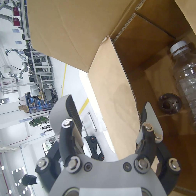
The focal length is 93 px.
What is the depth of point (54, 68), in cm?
389.9
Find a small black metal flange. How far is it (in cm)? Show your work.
Position in the image: (170, 103)
Edges: (170, 93), (170, 114)
Size in the image = 114 - 93 = 21 px
Actual size ~ 5.3 cm
Distance from the camera = focal length * actual size / size in the image = 93 * 5.3 / 21 = 23.5 cm
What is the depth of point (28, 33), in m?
2.334
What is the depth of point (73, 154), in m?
0.065
